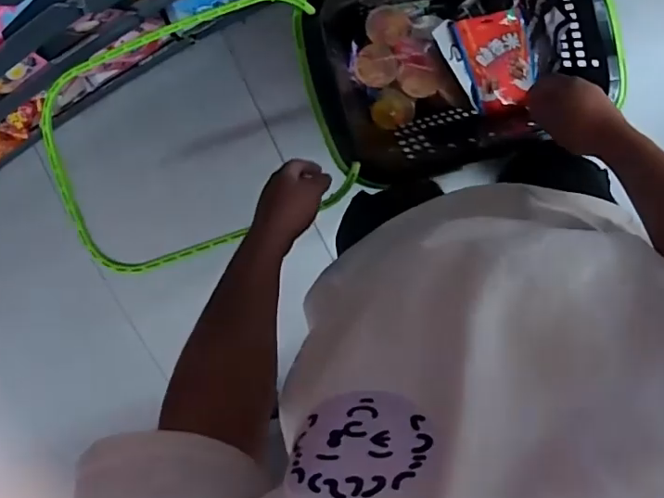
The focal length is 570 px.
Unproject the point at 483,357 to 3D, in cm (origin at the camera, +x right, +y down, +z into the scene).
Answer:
(7.9, 5.8, 29.1)

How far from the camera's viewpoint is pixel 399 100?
1129 mm

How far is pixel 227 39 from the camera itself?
3.906 feet

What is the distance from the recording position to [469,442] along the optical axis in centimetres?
24.2

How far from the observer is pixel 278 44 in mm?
1243

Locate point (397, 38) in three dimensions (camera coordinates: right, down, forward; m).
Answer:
(0.120, -0.413, 1.063)

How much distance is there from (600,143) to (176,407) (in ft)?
1.39

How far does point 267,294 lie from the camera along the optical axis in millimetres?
528

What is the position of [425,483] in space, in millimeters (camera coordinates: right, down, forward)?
(38, 102, 231)

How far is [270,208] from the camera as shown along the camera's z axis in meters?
0.59

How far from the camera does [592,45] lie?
2.915 feet

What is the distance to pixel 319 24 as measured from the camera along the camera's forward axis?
2.754ft

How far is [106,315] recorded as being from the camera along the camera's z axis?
144.7 centimetres
